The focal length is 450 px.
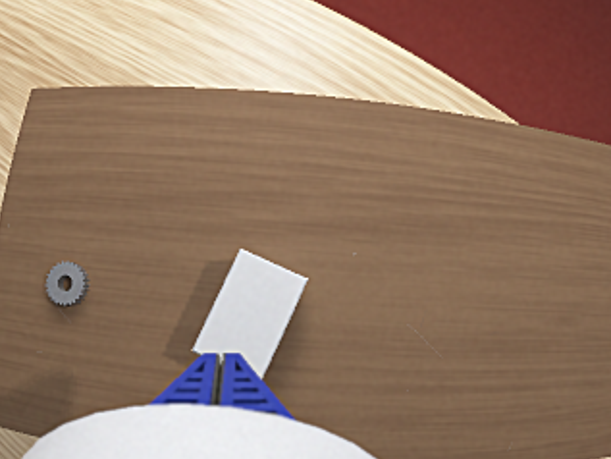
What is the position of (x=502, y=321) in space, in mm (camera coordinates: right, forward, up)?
(133, 279, -60)

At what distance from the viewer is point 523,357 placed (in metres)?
0.27

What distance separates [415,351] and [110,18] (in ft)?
1.09

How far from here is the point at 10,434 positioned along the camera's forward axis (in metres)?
0.23

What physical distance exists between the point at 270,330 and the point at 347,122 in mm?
151

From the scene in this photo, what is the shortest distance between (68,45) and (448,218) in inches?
12.27

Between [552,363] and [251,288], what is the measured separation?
21.6 cm

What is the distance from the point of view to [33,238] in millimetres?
263

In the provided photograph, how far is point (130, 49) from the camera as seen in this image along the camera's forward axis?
0.30m

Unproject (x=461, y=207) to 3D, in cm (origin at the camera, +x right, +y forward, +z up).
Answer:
(10.6, 29.4, 1.5)

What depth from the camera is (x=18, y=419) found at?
0.23m

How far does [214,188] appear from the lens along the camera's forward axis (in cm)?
28.2

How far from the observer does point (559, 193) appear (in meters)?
0.30

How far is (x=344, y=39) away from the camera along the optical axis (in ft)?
1.04
